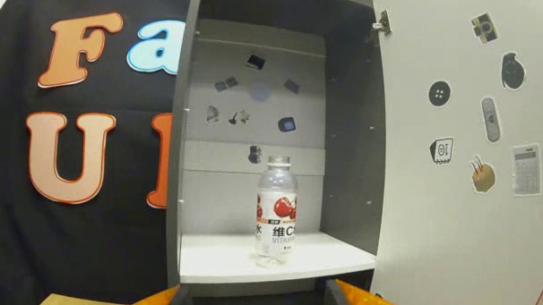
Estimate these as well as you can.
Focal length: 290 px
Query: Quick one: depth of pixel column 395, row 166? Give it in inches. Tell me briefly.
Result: The depth is 17.6 in.
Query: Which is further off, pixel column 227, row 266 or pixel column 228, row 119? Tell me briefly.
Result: pixel column 228, row 119
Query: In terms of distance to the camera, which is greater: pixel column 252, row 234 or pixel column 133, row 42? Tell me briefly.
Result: It's pixel column 133, row 42.
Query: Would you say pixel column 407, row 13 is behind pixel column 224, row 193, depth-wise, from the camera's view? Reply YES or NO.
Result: NO
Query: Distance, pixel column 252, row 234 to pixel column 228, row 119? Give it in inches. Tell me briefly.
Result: About 12.8 in.
